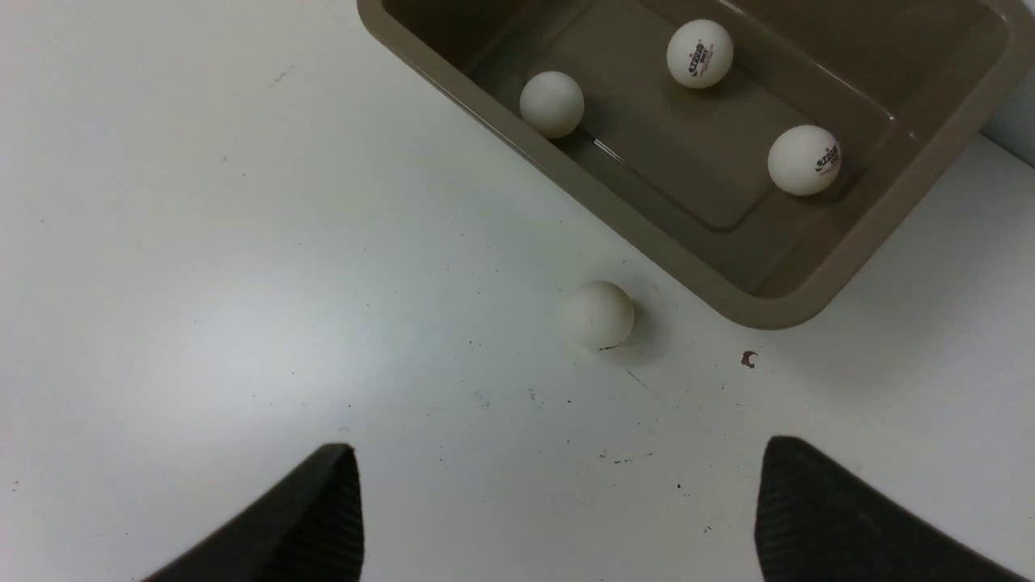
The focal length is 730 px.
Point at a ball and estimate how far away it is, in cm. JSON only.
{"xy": [600, 314], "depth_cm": 40.8}
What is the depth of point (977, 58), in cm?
38.8
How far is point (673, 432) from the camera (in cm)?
41.9
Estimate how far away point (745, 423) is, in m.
0.418
